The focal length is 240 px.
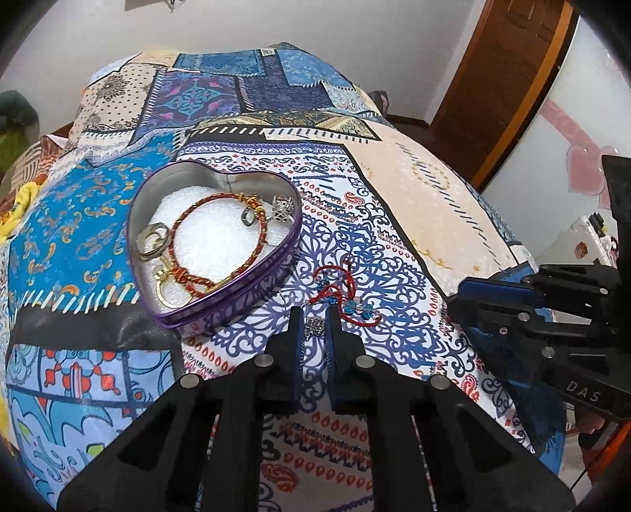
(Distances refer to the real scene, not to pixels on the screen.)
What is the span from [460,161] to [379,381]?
6.403 ft

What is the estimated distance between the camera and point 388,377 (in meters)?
0.069

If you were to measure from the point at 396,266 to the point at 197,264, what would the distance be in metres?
0.121

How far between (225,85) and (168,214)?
0.441 metres

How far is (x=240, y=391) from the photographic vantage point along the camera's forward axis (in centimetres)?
6.2

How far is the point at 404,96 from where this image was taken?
5.053 ft

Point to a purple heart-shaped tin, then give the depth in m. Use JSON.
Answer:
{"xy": [237, 292], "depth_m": 0.101}

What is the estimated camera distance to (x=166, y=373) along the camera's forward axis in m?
0.095

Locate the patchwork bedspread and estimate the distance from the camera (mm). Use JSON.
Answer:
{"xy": [414, 221], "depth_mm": 196}

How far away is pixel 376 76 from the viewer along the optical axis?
1.335 meters

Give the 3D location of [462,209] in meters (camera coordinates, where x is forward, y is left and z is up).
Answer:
(0.233, -0.164, 0.050)

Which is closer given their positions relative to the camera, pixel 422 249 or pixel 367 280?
pixel 367 280

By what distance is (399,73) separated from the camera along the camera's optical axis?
4.369 ft

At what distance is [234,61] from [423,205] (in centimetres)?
67.1

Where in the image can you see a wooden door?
[493, 79]

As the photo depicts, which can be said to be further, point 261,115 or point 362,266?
point 261,115

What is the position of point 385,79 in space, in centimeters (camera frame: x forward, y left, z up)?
(136.9, -50.2, 125.9)

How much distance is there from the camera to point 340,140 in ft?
0.831

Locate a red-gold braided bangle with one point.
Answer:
[221,244]

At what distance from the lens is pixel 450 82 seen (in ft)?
4.522

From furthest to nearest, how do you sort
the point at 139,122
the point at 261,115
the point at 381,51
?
the point at 381,51, the point at 139,122, the point at 261,115
